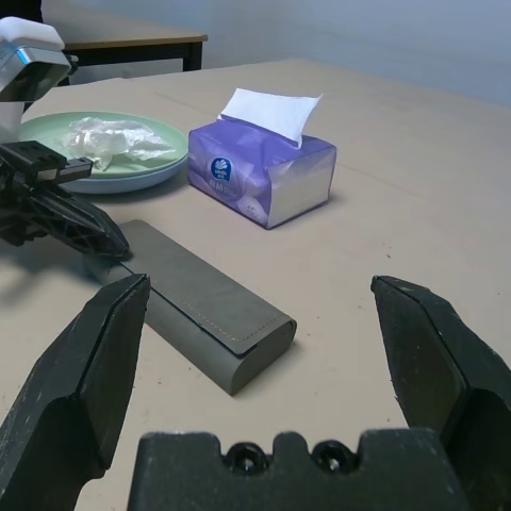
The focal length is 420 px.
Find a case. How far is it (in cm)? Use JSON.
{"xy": [205, 309], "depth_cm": 24.7}
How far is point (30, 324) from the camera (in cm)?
25.7
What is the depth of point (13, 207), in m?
0.27
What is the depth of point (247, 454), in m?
0.06
